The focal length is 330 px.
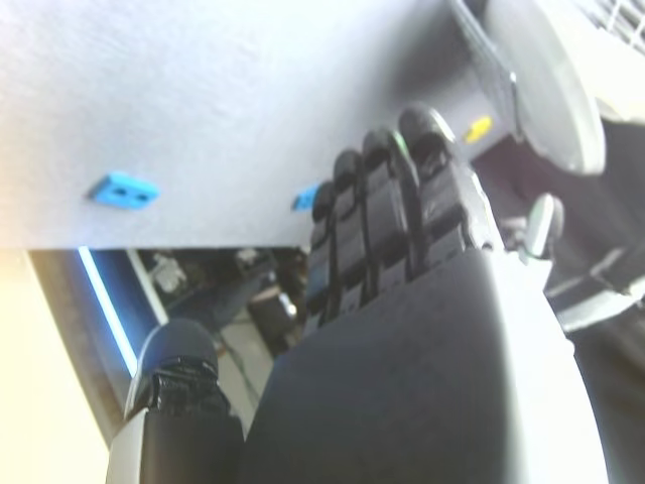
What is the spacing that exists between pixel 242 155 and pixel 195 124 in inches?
2.63

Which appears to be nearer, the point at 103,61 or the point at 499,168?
the point at 103,61

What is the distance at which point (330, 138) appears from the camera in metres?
0.370

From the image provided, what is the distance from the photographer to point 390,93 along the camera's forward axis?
0.357 m

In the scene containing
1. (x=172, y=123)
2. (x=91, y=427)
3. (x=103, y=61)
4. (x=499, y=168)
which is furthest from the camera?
(x=499, y=168)

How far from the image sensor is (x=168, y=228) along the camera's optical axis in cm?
35.3

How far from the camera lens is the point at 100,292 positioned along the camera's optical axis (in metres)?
0.498

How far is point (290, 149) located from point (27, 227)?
8.97 inches

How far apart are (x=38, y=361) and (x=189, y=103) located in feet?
1.326

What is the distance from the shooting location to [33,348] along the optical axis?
0.409 m

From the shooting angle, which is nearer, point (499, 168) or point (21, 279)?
point (21, 279)

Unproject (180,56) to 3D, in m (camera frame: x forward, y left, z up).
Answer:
(0.197, 0.098, 0.120)

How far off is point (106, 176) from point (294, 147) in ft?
0.568

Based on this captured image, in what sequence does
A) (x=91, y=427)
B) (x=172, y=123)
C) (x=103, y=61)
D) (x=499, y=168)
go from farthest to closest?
1. (x=499, y=168)
2. (x=91, y=427)
3. (x=172, y=123)
4. (x=103, y=61)

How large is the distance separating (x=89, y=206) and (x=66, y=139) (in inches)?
2.98

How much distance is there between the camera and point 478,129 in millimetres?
633

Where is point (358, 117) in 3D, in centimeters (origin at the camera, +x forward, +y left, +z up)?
(36.6, -1.4, 15.5)

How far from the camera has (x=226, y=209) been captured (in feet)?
1.258

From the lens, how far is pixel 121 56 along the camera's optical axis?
17.7 cm

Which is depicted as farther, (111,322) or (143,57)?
(111,322)

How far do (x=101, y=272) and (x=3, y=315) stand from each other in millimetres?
131

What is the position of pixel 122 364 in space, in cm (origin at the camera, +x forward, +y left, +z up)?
(46.5, 31.4, -15.1)

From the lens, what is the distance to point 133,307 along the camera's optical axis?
0.531 m
